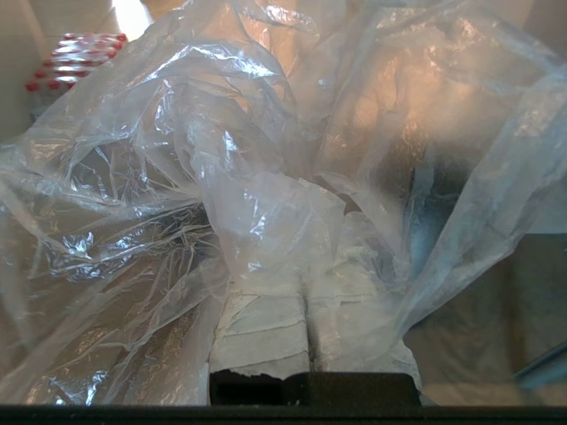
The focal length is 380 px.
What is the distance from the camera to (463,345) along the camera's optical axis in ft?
2.540

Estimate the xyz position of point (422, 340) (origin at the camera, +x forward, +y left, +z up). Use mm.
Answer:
(775, -274, -255)

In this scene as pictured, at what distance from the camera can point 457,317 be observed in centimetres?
81.4

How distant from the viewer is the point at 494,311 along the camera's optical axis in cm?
82.7

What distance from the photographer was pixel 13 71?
3.249ft

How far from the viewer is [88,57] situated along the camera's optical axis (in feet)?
3.772

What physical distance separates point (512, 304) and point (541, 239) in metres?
0.233

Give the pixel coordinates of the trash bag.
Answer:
(162, 195)

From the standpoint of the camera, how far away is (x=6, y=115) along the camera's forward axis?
0.966 meters

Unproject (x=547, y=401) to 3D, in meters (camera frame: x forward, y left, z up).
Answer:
(0.703, -0.468, -0.336)

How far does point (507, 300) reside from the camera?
847 millimetres

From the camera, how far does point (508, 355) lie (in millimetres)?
764
